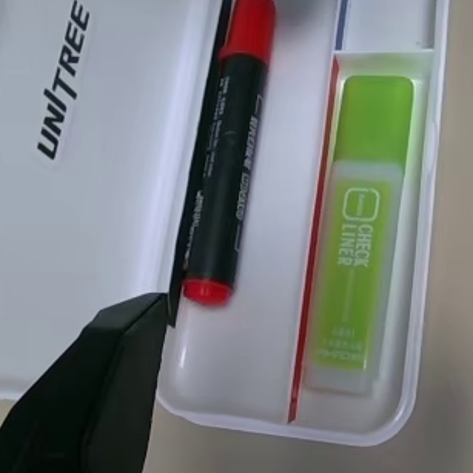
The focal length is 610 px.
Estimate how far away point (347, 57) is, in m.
0.227
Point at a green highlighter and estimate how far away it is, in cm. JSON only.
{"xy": [358, 228], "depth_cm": 20.4}
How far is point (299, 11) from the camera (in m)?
0.239
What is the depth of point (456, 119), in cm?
21.7
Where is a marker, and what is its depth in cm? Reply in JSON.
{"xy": [245, 54], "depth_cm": 22.6}
